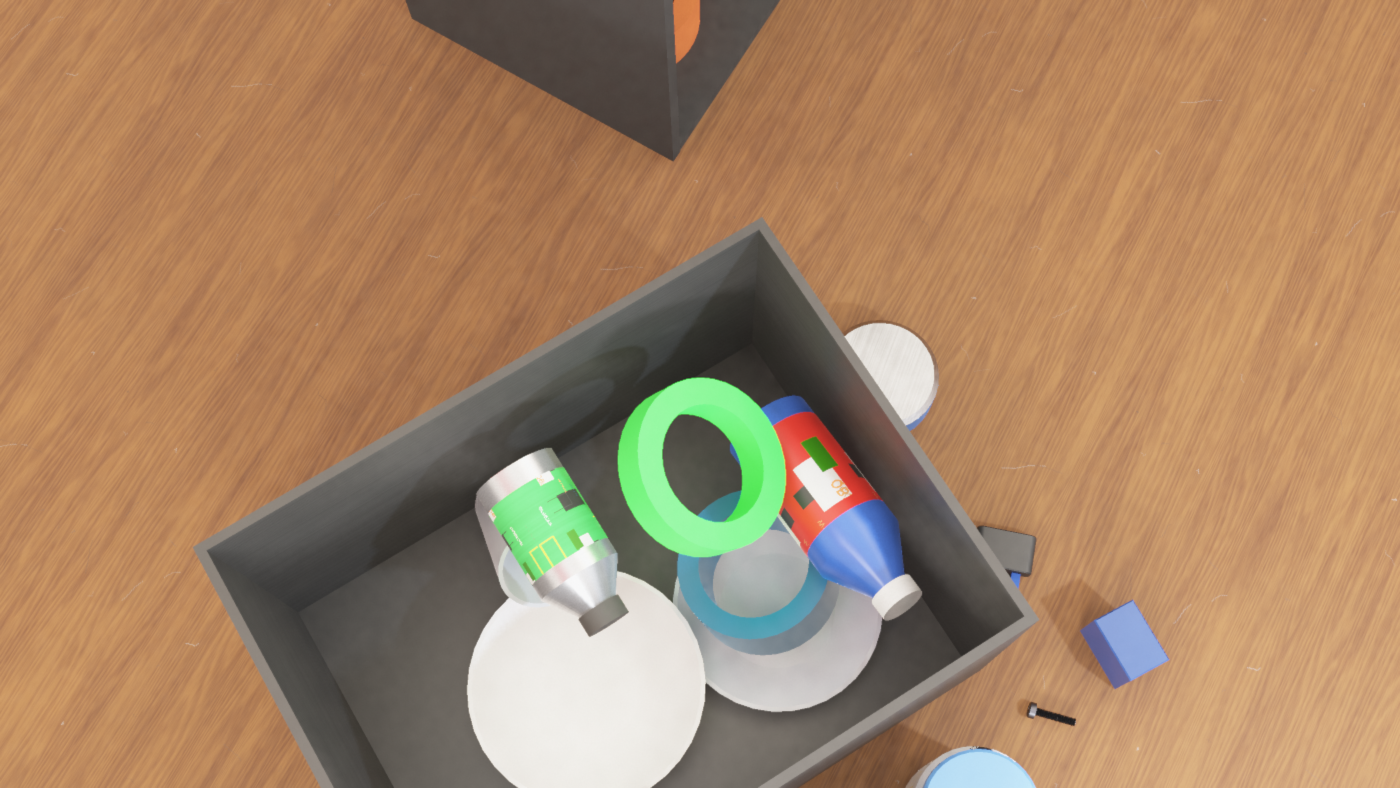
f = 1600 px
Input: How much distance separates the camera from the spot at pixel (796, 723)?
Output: Depth: 113 cm.
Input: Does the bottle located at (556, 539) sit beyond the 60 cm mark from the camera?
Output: yes
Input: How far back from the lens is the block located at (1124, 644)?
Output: Estimated at 110 cm.
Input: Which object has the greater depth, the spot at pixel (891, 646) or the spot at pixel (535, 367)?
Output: the spot at pixel (891, 646)
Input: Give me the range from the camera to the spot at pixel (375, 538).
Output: The depth is 111 cm.
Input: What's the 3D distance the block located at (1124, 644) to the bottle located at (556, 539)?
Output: It comes to 40 cm.
